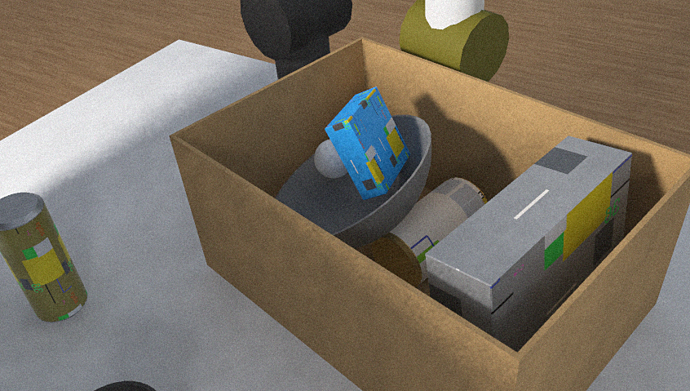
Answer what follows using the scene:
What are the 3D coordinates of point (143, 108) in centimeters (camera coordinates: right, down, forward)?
(-31.1, -13.4, 98.8)

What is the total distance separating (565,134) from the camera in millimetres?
591

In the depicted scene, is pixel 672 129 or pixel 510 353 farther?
pixel 672 129

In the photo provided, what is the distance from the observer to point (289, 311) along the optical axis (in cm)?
59.8

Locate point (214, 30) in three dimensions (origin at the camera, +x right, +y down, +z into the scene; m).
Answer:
(-0.573, -0.726, 2.830)

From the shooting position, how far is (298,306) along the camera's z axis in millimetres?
578

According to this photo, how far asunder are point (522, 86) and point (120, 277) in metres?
1.843

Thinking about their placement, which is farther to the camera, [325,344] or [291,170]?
[291,170]

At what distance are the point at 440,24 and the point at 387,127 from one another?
13.0 cm

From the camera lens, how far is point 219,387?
0.581 meters

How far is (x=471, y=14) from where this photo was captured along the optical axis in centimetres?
66.4

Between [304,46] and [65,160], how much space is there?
1.215 ft

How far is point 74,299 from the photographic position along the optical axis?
2.138ft

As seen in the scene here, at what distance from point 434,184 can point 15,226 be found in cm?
44.5

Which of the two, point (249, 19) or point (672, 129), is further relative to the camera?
point (672, 129)

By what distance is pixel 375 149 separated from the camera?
610 mm

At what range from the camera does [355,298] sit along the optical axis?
0.490 m
